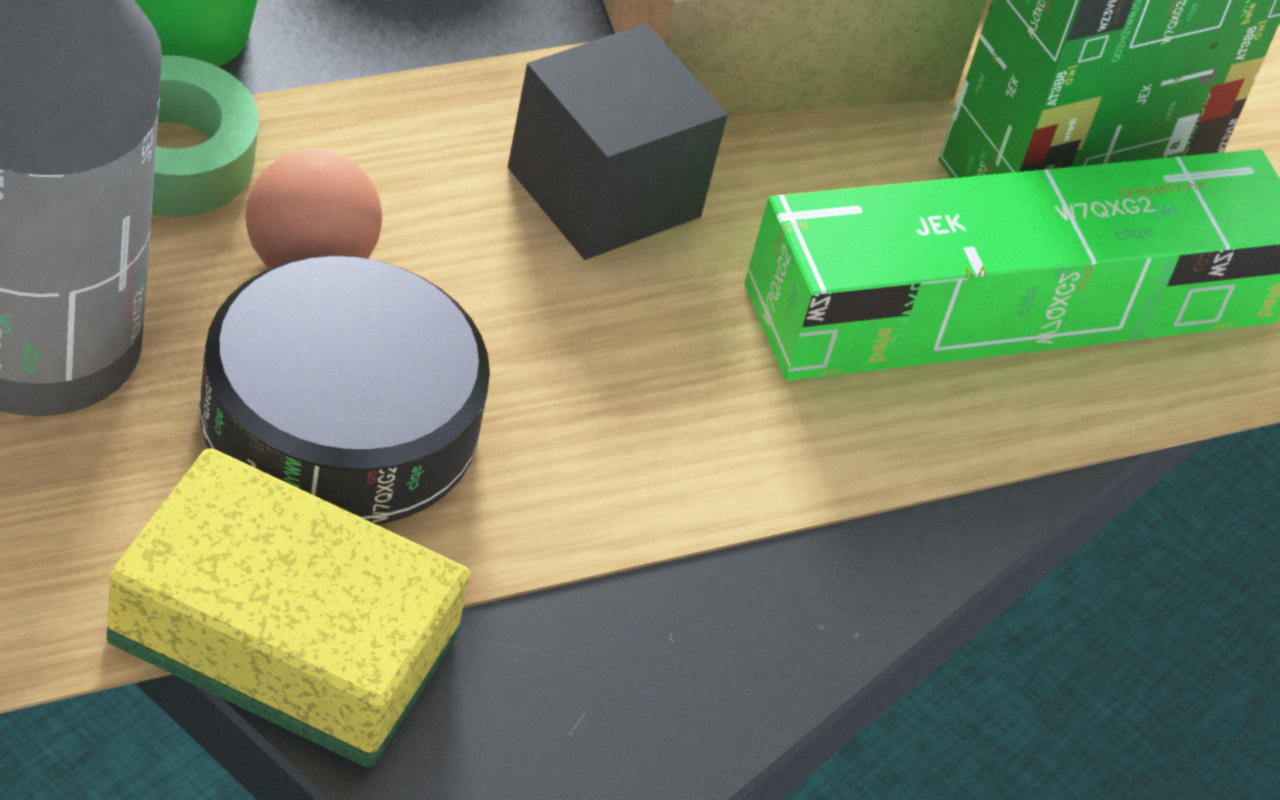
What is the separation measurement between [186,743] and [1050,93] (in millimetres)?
1060

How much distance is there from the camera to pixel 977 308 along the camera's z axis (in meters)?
0.967

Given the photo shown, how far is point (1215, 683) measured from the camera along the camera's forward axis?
81.64 inches

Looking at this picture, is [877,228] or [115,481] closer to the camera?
[115,481]

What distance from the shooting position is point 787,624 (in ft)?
2.965

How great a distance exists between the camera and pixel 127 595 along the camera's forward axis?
835 mm

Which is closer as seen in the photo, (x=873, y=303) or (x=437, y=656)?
(x=437, y=656)

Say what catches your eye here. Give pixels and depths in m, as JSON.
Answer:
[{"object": "sponge", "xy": [286, 606], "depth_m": 0.834}, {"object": "ball", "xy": [313, 209], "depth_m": 0.929}]

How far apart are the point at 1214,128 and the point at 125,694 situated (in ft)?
3.475

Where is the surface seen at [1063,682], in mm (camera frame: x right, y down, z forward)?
(288, 192, 2052)

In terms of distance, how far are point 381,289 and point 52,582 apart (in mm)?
134

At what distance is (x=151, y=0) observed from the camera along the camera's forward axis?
990 millimetres

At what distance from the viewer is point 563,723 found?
86.6 centimetres

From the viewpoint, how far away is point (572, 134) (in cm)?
96.7

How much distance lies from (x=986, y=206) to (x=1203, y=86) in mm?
98

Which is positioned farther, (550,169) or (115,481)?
(550,169)

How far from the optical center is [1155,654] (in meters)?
2.082

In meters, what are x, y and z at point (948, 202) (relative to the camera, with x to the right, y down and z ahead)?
(0.099, -0.064, 0.973)
